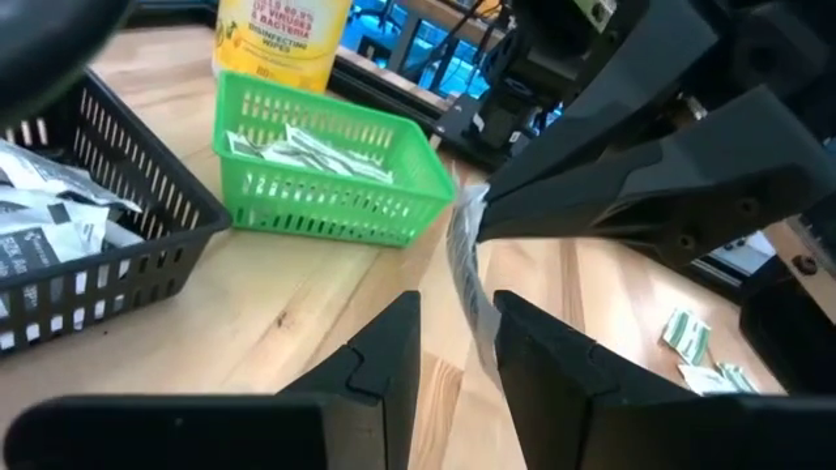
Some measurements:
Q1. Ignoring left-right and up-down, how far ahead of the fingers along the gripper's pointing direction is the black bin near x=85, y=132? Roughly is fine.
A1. 6 inches

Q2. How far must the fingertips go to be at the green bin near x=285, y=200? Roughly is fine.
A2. 7 inches

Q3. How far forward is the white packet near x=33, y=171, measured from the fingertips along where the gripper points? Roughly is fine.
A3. 3 inches

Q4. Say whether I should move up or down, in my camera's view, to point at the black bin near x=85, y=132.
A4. up

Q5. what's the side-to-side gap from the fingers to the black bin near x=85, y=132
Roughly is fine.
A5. left by 8 inches

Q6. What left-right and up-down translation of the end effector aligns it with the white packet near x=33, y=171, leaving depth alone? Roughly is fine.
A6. left by 7 inches and up by 1 inch

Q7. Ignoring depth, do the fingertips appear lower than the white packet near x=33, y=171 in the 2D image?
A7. yes

